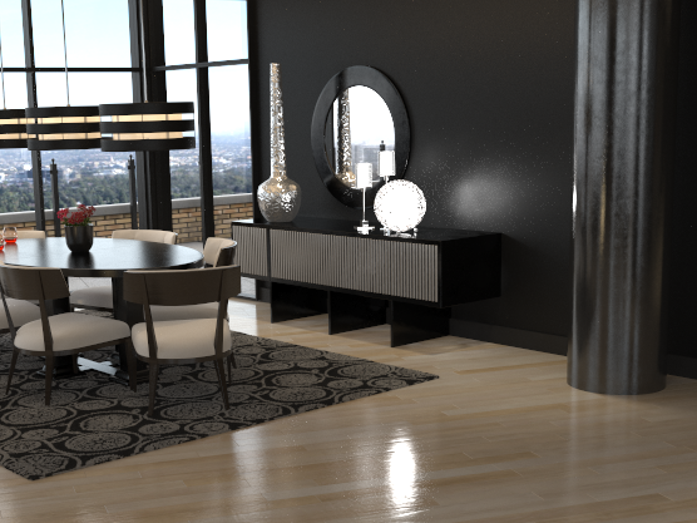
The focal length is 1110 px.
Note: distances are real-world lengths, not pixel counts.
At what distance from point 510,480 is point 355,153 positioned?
4.13 meters

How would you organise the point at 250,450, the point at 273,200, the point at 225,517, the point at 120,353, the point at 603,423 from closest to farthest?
the point at 225,517
the point at 250,450
the point at 603,423
the point at 120,353
the point at 273,200

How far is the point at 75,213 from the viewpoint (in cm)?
690

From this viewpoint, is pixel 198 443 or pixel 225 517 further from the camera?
pixel 198 443

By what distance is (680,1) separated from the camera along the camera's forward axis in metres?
6.14

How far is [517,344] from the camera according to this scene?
7.54 m

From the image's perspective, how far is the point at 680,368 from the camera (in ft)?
21.9

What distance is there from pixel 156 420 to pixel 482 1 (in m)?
3.62

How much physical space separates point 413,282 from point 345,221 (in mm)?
1355

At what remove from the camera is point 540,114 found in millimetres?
7248

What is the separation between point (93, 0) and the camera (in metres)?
9.99

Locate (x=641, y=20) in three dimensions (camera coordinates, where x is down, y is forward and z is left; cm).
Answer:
(-125, 600, -153)

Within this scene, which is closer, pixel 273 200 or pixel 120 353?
pixel 120 353

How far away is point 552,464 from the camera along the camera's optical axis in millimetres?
5054

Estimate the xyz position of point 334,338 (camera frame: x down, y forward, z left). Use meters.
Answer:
(0.55, 7.95, 0.11)

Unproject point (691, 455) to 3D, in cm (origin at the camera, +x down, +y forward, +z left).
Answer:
(90, 517, -157)

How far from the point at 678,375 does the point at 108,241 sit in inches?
149

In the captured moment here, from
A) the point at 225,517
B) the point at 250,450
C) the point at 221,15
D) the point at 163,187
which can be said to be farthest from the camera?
the point at 163,187

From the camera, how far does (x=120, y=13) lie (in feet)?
33.4

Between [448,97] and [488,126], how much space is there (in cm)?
41

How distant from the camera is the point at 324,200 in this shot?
8.85 m

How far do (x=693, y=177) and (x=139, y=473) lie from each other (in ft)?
11.8

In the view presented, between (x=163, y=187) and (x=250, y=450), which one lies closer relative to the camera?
(x=250, y=450)
